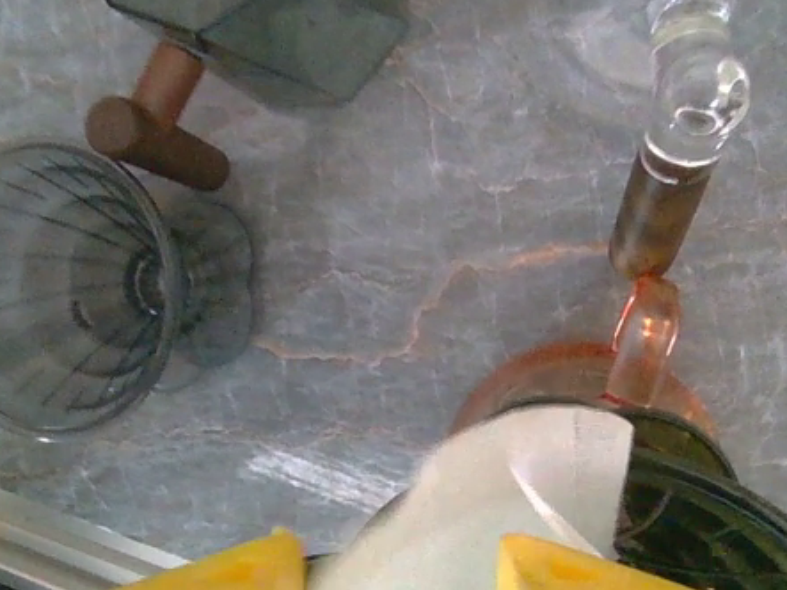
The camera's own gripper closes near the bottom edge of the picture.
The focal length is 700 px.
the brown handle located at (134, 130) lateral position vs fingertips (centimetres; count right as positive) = -8.3
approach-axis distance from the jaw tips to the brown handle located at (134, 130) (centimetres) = 15.0
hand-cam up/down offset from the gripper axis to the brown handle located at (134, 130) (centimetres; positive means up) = +2.8
